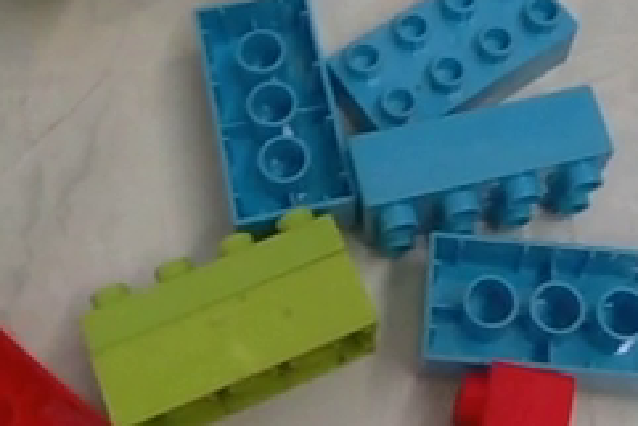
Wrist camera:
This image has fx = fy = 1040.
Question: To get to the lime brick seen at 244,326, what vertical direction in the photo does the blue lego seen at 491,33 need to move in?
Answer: down

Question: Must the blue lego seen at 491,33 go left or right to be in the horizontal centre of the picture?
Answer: left

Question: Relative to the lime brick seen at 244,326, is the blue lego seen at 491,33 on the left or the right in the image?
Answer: right

